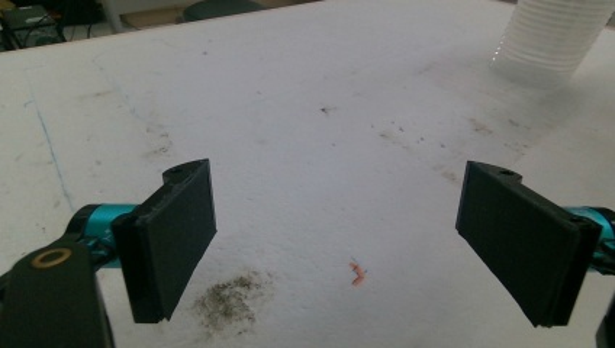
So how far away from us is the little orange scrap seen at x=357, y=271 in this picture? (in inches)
5.5
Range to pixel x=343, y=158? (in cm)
19.9
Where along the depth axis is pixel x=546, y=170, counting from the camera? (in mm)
200
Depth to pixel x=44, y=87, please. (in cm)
24.8
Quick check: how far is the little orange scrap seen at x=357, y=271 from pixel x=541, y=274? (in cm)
8.0
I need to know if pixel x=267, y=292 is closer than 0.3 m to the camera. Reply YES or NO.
YES.
